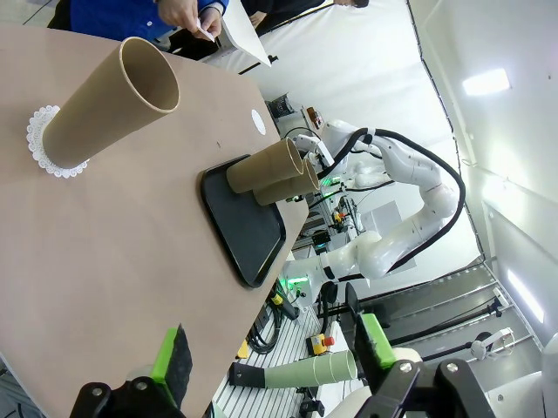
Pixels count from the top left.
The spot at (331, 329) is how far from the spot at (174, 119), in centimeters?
Somewhere around 112.5cm.

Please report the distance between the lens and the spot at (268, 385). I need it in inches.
Maybe 31.8in.

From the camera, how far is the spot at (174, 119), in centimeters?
Roughly 57.5cm from the viewpoint.

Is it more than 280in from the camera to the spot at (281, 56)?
no

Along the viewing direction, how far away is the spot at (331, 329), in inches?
Around 52.6in.

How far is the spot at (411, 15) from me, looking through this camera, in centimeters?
257.2cm, roughly.

